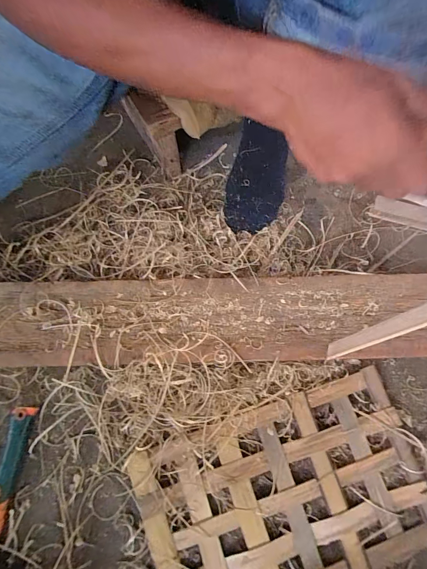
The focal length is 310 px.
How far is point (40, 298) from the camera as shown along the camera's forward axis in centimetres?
42.3

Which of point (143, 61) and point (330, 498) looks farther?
point (330, 498)

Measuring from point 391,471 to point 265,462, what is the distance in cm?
16.4

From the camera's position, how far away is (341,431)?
15.54 inches

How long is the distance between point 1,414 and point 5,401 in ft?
0.06

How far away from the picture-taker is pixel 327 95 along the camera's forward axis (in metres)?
0.22

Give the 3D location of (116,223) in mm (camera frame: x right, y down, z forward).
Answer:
(-148, -93, 503)

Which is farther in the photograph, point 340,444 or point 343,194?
point 343,194

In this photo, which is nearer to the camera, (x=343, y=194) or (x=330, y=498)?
(x=330, y=498)

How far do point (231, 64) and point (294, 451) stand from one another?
0.41 meters

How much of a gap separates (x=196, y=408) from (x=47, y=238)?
34.0 cm

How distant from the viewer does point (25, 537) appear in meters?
0.39

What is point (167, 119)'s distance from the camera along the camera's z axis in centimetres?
42.7

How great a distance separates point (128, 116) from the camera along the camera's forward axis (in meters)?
0.55

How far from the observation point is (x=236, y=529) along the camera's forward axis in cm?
37.1

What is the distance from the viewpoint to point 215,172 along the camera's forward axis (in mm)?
526

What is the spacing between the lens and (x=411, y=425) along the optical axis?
397mm

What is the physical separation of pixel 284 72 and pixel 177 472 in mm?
428

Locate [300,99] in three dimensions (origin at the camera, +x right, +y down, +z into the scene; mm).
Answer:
(62, -130, 226)

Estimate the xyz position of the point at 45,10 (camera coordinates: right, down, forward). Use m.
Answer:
(-0.122, -0.201, 0.252)

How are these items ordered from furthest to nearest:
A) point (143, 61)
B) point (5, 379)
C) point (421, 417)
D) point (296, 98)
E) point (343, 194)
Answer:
point (343, 194), point (5, 379), point (421, 417), point (143, 61), point (296, 98)

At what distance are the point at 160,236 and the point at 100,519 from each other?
0.38 metres

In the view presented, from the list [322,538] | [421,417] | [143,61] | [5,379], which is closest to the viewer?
[143,61]
